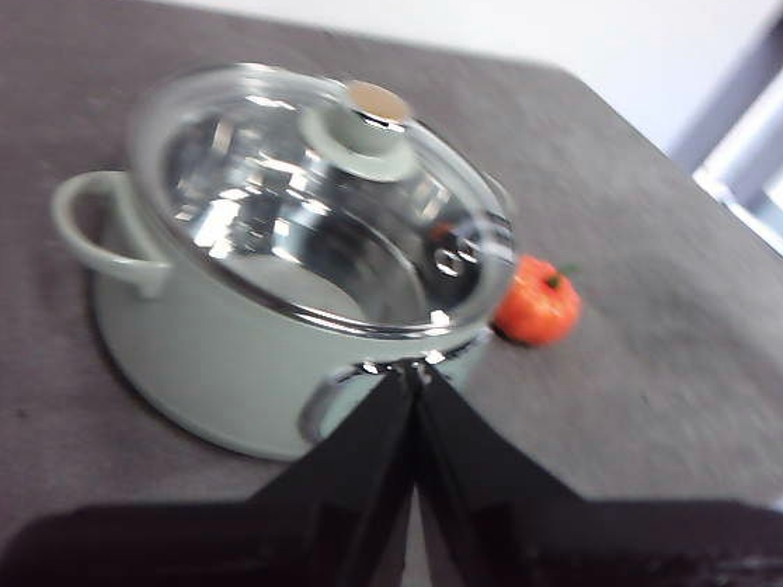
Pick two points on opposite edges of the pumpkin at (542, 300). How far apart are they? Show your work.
True span ≈ 7.4 cm
Edges: (523, 345), (557, 269)
Span in the image = √((557 - 523)² + (345 - 269)²) = 83 px
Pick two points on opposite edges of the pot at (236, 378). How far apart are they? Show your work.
True span ≈ 19.5 cm
Edges: (134, 109), (394, 362)
Span in the image = √((394 - 134)² + (362 - 109)²) = 363 px
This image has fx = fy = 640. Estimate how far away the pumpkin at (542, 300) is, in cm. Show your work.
Distance = focal length × true span / span in the image = 640 × 7.4 / 83 = 57.1 cm
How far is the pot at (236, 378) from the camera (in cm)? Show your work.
Distance = focal length × true span / span in the image = 640 × 19.5 / 363 = 34.4 cm
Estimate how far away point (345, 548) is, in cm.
6.9
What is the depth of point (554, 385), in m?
0.55
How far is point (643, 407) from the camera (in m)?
0.57
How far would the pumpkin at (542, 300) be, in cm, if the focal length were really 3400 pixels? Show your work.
Distance = focal length × true span / span in the image = 3400 × 7.4 / 83 = 303.1 cm
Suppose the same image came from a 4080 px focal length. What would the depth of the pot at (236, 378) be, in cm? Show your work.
Distance = focal length × true span / span in the image = 4080 × 19.5 / 363 = 219.2 cm
